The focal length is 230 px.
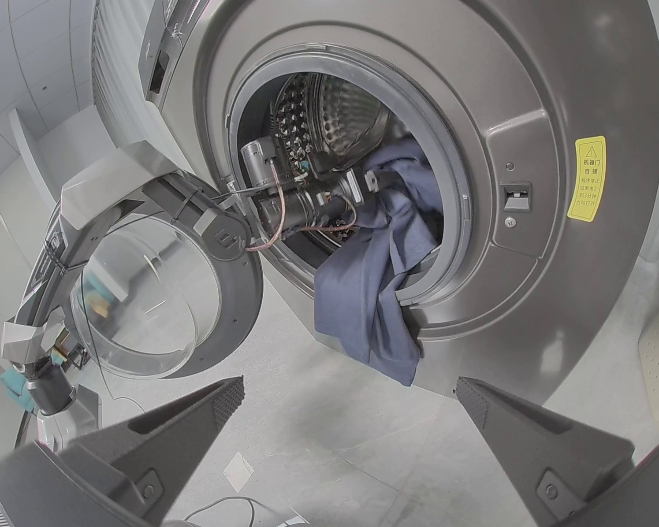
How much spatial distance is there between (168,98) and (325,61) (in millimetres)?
310

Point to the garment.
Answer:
[370, 297]

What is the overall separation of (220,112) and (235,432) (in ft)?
2.59

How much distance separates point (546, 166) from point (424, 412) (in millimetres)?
519

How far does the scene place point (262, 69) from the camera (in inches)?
6.30

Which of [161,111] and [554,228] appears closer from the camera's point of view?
[554,228]

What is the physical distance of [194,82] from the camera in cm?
21.6

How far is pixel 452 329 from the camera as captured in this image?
0.26 meters

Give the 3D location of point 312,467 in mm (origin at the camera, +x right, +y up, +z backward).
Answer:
(-47, -477, -424)

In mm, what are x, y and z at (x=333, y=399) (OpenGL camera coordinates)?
(8, -358, -549)

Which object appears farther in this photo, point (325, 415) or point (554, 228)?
point (325, 415)

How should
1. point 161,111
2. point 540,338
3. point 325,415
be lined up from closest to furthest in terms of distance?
point 540,338
point 161,111
point 325,415

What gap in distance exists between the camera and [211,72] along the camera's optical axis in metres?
0.20

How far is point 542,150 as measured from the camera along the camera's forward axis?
0.09m

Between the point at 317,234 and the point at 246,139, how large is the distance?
21.3cm

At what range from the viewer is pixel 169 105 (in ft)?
0.92

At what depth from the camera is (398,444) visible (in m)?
0.40

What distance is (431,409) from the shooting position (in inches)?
16.76
